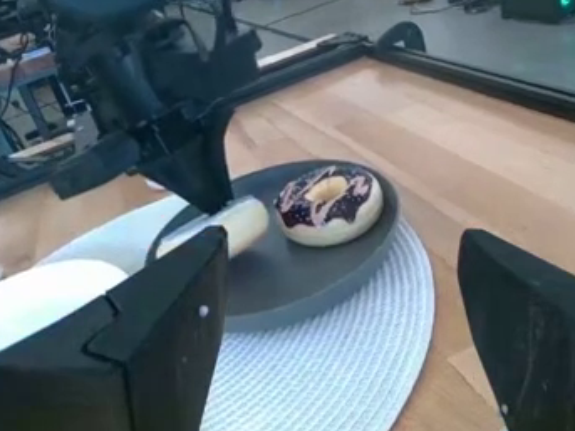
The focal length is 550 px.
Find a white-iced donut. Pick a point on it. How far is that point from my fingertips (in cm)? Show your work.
Where the fingertips would meet: at (350, 261), depth ≈ 10.9 cm
White-iced donut: at (329, 203), depth ≈ 39.1 cm
Ahead = object depth − fingertip depth = 39.1 − 10.9 = 28.2 cm
Right of the fingertips ≈ 1.3 cm
Down from the fingertips ≈ 0.6 cm
Straight-line distance = √(ahead² + right² + down²) = √(28.2² + 1.3² + 0.6²) = 28.2 cm
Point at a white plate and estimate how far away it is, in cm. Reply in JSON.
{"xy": [5, 312], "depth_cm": 40.0}
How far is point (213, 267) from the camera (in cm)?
9.1
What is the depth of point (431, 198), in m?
0.416
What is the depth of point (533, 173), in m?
0.411
